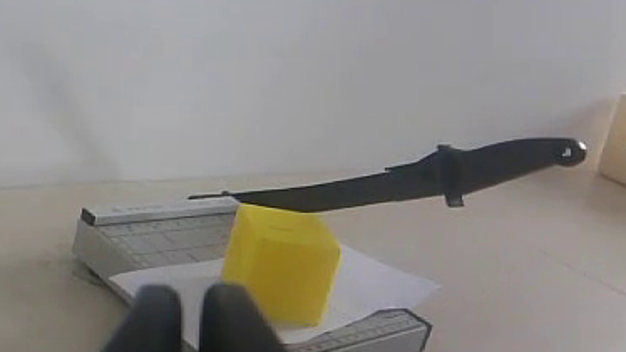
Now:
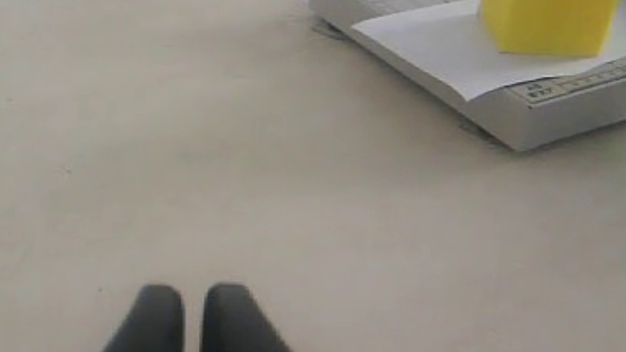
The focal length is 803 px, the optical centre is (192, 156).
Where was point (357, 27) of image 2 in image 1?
[116, 279]
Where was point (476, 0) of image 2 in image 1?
[221, 262]
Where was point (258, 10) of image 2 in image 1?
[22, 249]
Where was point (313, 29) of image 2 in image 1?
[74, 273]
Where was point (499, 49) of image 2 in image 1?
hidden
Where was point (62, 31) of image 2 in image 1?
out of view
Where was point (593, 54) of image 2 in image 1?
[315, 324]
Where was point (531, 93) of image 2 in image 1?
out of view
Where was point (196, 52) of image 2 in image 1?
out of view
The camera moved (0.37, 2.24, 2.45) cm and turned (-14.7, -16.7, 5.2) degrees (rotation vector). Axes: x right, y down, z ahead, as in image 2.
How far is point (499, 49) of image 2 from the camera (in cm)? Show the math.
Same point in image 1: hidden, so can't triangulate
Estimated depth ≈ 50.4 cm
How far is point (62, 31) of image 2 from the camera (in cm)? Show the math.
Same point in image 1: out of view, so can't triangulate
Estimated depth ≈ 60.5 cm
